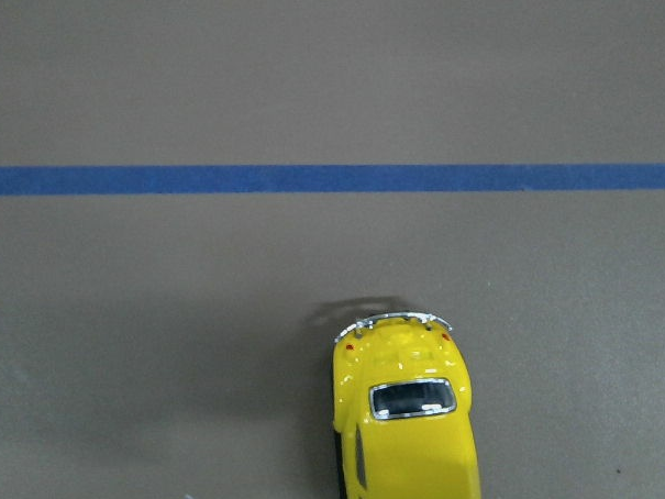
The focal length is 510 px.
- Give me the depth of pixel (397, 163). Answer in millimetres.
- Pixel (397, 163) sits about 190 millimetres away.
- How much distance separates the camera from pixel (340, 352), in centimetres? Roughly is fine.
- I'd say 17 centimetres.
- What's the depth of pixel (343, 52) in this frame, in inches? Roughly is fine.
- It's 7 inches away.
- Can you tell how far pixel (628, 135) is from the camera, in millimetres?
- Estimated at 197 millimetres.
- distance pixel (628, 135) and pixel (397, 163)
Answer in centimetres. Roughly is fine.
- Looks like 9 centimetres.
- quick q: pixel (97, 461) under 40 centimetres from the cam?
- yes
